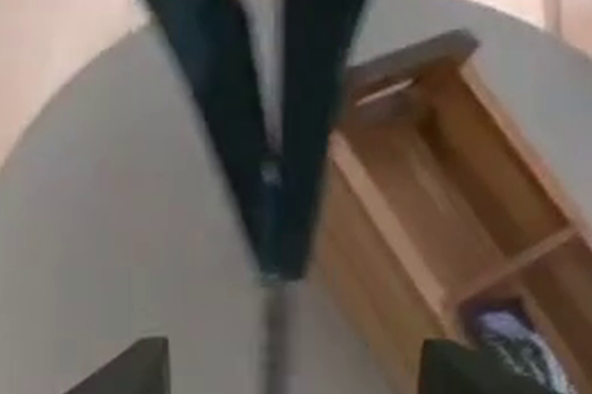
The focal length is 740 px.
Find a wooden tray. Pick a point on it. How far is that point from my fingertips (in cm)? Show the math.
Where the fingertips would meet: pixel (306, 370), depth: about 10.9 cm
Wooden tray: pixel (456, 228), depth: about 29.9 cm
Forward = object depth - fingertip depth = 29.9 - 10.9 = 19.0 cm
Right of the fingertips: about 7.9 cm
Down from the fingertips: about -2.5 cm
Distance = sqrt(forward^2 + right^2 + down^2) = sqrt(19.0^2 + 7.9^2 + (-2.5)^2) = 20.7 cm
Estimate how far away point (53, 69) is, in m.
0.298
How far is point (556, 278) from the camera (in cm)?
27.1
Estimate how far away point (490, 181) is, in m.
0.287
